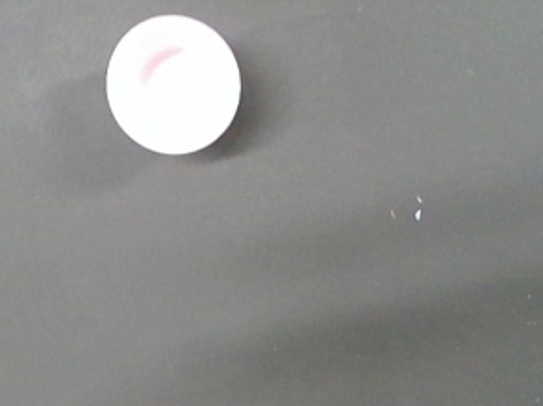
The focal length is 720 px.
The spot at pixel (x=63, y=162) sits 50.5 centimeters from the camera.
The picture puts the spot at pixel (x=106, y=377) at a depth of 52.8 centimeters.
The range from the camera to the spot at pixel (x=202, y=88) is 49.1 centimeters.
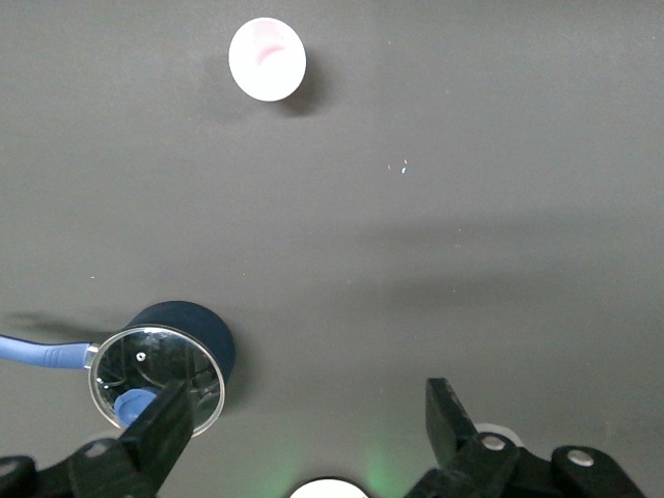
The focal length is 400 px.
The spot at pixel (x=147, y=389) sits 48.2 centimeters from the camera.
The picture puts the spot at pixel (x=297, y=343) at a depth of 58.6 centimeters.
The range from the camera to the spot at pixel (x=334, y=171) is 51.2 centimeters.
